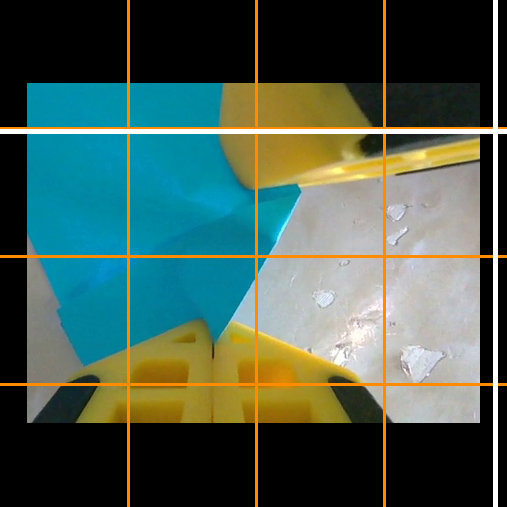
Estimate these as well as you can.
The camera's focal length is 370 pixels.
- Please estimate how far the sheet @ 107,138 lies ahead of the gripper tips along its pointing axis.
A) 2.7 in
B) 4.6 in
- A) 2.7 in
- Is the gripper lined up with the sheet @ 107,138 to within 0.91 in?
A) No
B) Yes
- A) No
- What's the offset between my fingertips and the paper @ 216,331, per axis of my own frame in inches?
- 0.0 in to the right, then 0.4 in up, then 0.3 in back
